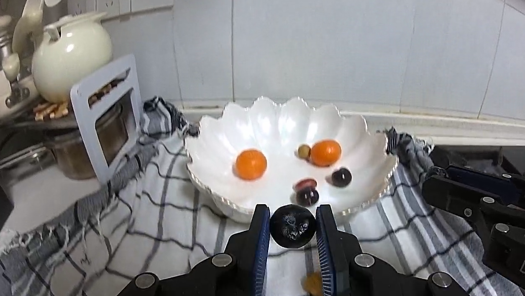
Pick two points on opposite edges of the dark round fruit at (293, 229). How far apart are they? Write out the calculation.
Actual span: about 2.2 cm
Endpoints: (293, 204), (293, 249)
Span in pixels = 249 - 204 = 45 px
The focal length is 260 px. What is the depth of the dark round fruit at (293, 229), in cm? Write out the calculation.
Distance = focal length * actual span / span in pixels = 260 * 2.2 / 45 = 12.7 cm
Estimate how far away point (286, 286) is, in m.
0.232
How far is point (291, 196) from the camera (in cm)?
33.8
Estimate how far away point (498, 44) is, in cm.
42.9
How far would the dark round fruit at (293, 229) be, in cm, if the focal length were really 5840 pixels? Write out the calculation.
Distance = focal length * actual span / span in pixels = 5840 * 2.2 / 45 = 285.5 cm
